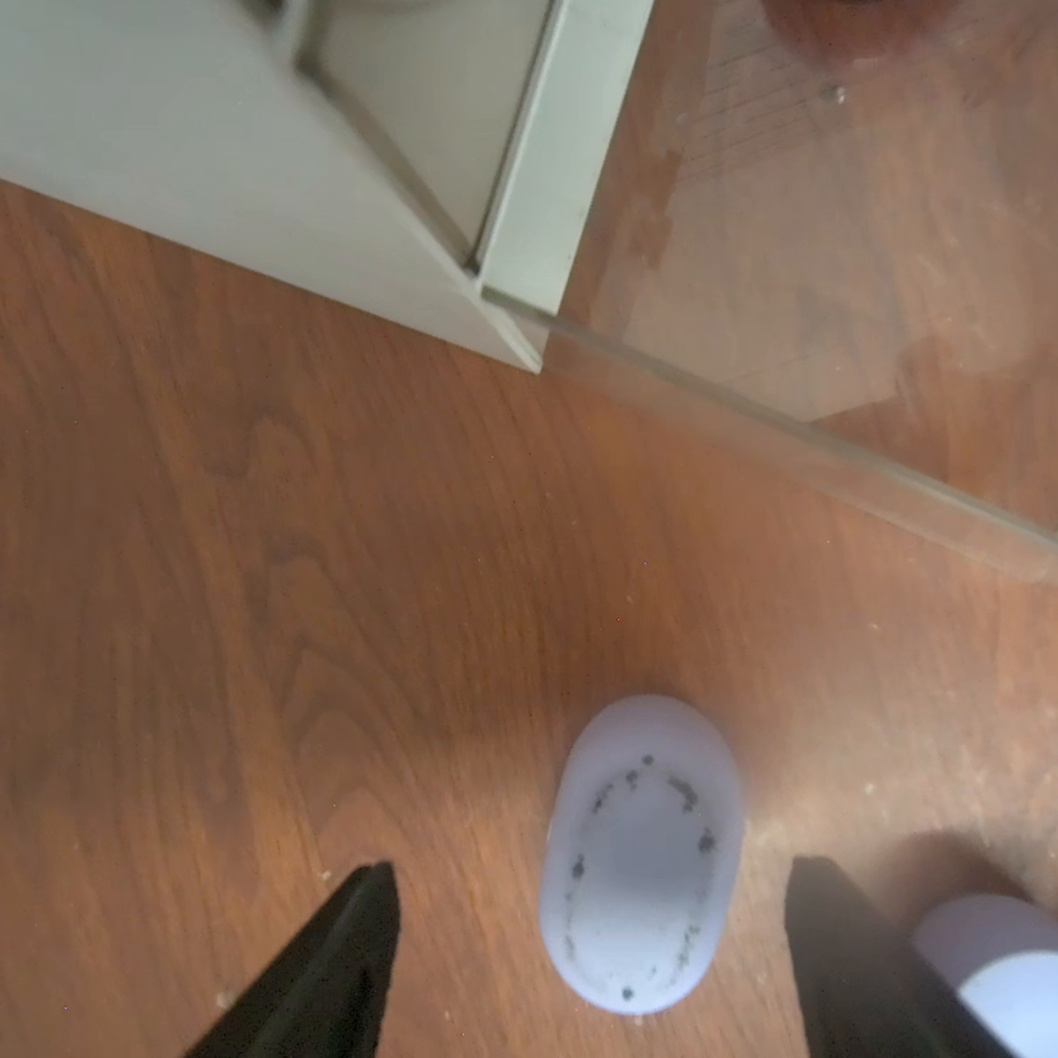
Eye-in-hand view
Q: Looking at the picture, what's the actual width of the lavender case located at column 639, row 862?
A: 3.9 centimeters.
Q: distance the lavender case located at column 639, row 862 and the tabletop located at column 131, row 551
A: 15.0 centimeters.
